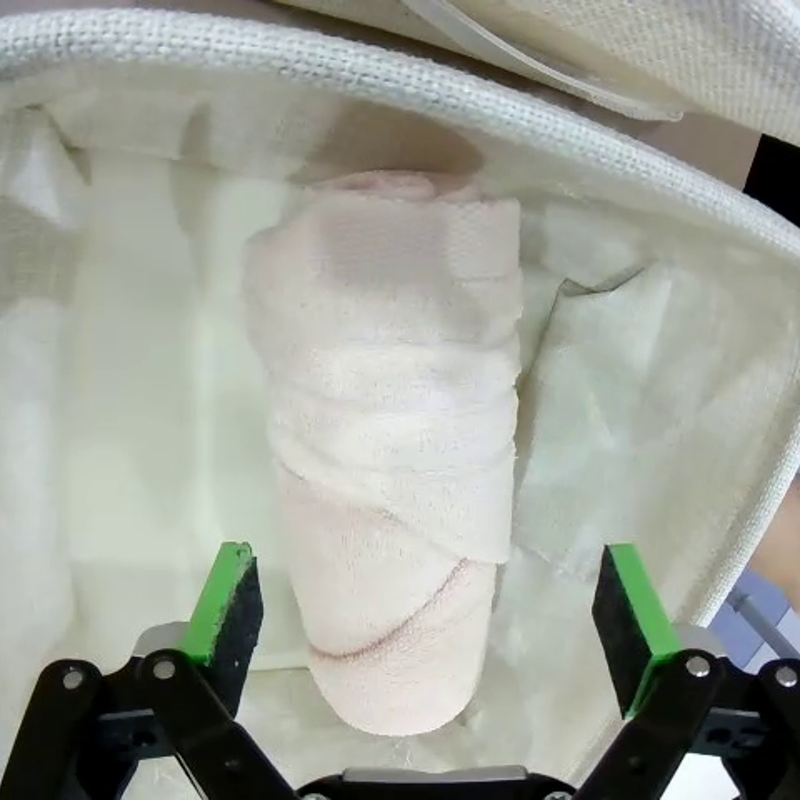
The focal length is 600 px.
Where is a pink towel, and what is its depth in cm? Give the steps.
Pixel: (390, 484)
Endpoints: (274, 454), (514, 454)
Apparent span = 514 - 274 = 240 px
Physical span ≈ 7.1 cm
Distance = focal length · physical span / apparent span = 600 · 7.1 / 240 = 17.8 cm
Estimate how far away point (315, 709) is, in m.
0.276
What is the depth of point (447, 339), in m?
0.147
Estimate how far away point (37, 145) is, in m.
0.122
